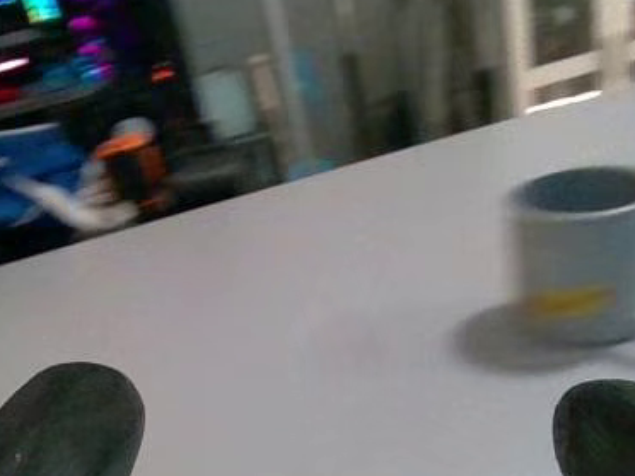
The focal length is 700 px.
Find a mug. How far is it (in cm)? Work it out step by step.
Pixel: (589, 253)
Endpoints: (598, 165), (625, 339)
Apparent size = sqrt((625 - 598)^2 + (339 - 165)^2) = 176 px
Actual size ≈ 9.5 cm
Distance = focal length * actual size / apparent size = 700 * 9.5 / 176 = 37.8 cm
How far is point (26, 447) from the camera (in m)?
0.072
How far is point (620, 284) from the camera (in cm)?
35.1
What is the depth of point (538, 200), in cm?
39.4
